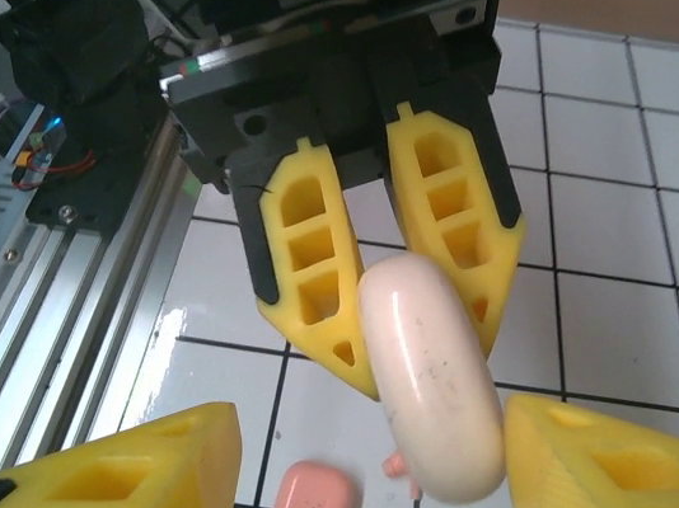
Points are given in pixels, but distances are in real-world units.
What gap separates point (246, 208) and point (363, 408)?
256 millimetres

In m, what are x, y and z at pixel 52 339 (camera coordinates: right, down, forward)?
(-0.203, 0.061, 0.363)

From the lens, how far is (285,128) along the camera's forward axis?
122 mm

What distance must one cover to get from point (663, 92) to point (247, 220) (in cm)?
54.6

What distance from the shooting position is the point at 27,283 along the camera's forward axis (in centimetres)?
38.1

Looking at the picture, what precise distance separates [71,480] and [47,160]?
1.383 feet

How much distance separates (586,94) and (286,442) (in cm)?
43.5

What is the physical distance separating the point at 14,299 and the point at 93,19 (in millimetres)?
208

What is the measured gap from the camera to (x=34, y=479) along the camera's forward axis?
2.65 inches

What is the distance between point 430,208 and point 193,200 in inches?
13.14

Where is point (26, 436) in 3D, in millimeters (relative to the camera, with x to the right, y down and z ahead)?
(-203, 118, 333)

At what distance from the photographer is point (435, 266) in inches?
4.28

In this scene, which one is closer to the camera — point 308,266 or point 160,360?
point 308,266

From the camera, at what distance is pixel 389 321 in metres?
0.099

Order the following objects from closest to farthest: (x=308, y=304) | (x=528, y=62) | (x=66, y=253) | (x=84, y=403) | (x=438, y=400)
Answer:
(x=438, y=400), (x=308, y=304), (x=84, y=403), (x=66, y=253), (x=528, y=62)

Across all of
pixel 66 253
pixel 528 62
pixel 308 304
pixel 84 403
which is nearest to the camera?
pixel 308 304

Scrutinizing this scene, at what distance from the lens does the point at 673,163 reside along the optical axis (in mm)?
457

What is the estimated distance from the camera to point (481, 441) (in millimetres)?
92

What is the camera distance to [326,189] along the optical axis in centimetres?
12.0

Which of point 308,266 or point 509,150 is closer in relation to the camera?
point 308,266

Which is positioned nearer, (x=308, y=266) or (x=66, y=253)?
(x=308, y=266)

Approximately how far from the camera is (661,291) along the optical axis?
0.394m

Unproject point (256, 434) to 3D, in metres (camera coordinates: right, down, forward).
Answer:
(-0.055, 0.120, 0.337)
